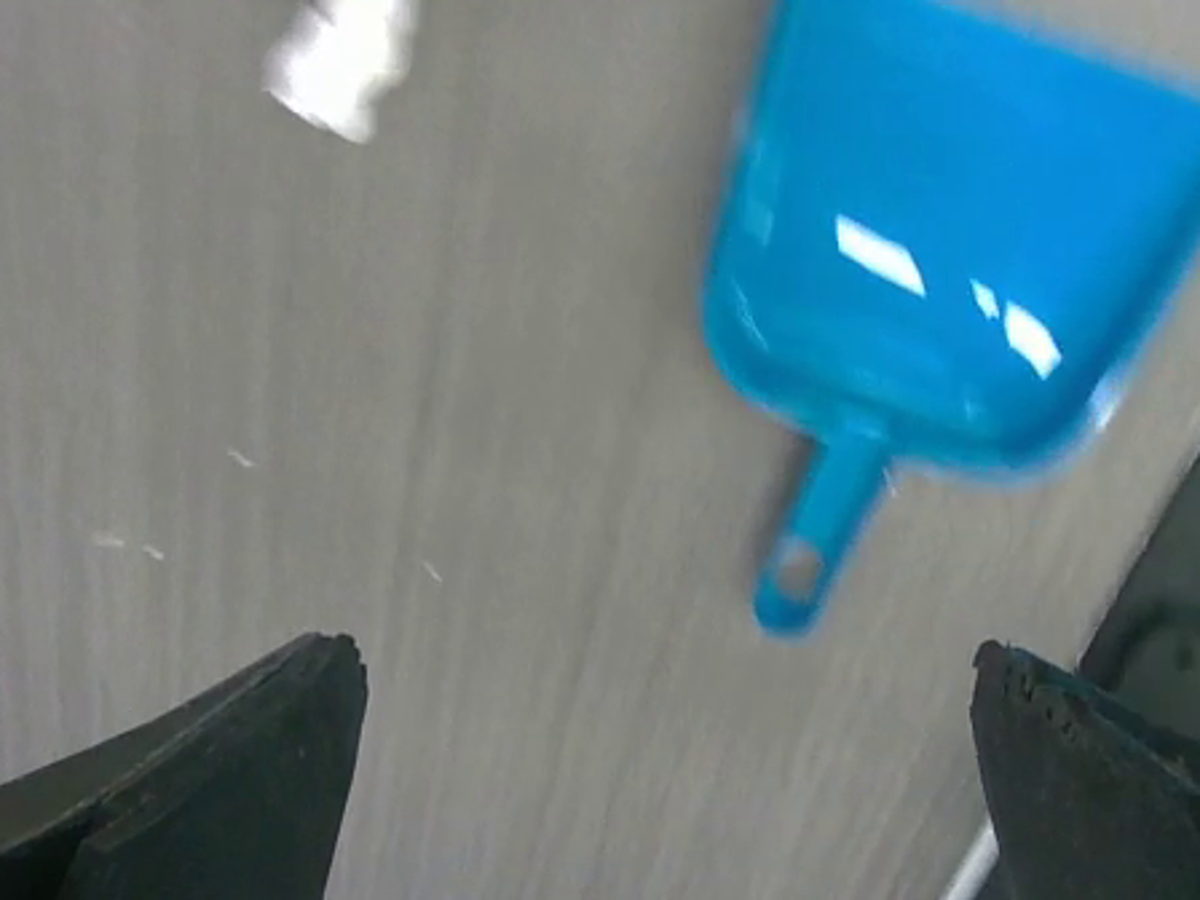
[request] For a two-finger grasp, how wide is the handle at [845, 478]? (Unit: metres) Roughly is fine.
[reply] Looks like 0.02 metres.
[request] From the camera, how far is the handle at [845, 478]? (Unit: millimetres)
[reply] Maybe 310 millimetres.
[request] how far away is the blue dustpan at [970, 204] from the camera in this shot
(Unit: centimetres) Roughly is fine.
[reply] Depth: 29 centimetres.
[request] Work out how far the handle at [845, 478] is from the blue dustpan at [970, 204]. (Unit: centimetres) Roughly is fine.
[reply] 8 centimetres
